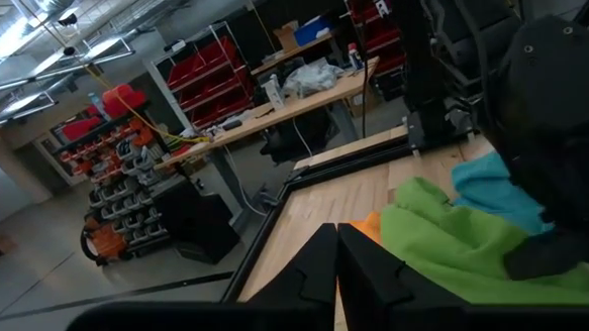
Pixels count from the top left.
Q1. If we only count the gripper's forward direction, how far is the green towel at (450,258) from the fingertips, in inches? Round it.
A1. 6 inches more.

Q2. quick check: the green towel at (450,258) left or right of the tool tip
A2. I'm going with right.

